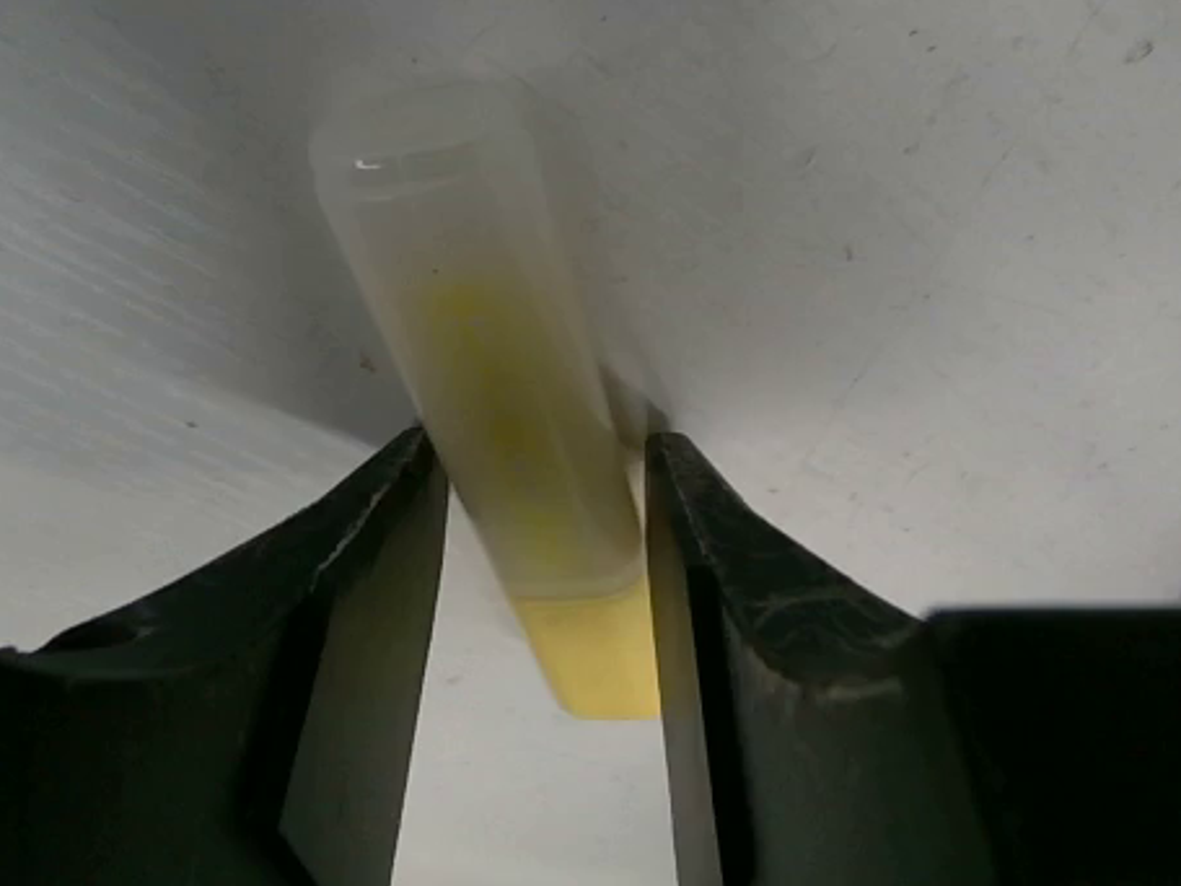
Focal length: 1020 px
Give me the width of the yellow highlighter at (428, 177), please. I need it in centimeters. 2.4 cm
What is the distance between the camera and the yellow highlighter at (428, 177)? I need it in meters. 0.114 m
